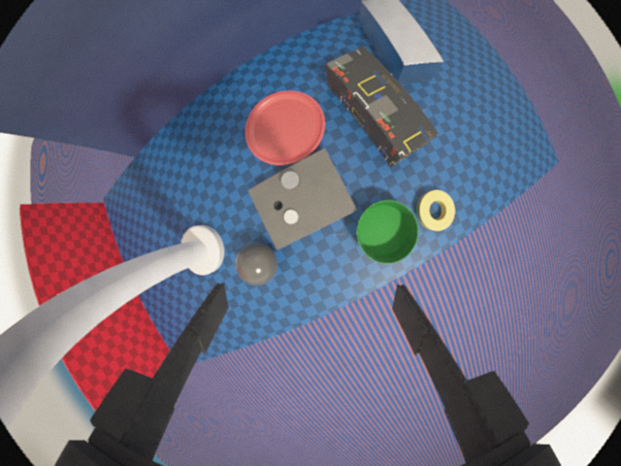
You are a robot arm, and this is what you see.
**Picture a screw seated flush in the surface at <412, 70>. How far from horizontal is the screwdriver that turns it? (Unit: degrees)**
0

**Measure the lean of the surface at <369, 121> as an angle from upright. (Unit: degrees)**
1

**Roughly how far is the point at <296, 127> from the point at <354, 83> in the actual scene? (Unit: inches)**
5

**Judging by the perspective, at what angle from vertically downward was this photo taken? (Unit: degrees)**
9

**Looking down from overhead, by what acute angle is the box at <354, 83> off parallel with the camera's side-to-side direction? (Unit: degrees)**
57

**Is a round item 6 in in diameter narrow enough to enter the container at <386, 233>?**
no

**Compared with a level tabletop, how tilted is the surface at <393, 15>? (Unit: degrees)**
0

